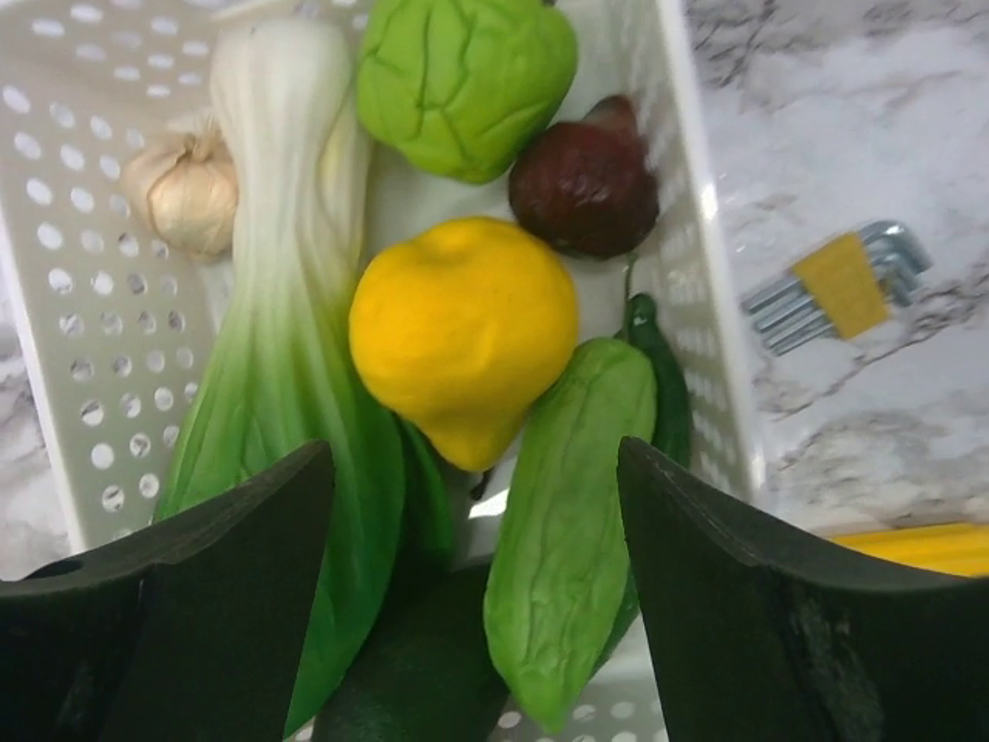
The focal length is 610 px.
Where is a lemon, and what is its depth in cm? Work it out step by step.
Location: (456, 317)
Edge pixels: (398, 413), (526, 234)
Size in pixels = √((526 - 398)² + (413 - 234)²) = 220 px
Physical size ≈ 6.7 cm
Distance from the camera = focal length · physical size / size in pixels = 610 · 6.7 / 220 = 18.6 cm
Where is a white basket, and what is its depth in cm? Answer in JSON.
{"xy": [70, 294], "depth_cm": 20.0}
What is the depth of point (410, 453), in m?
0.217
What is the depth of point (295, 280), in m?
0.196
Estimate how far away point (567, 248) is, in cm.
20.5
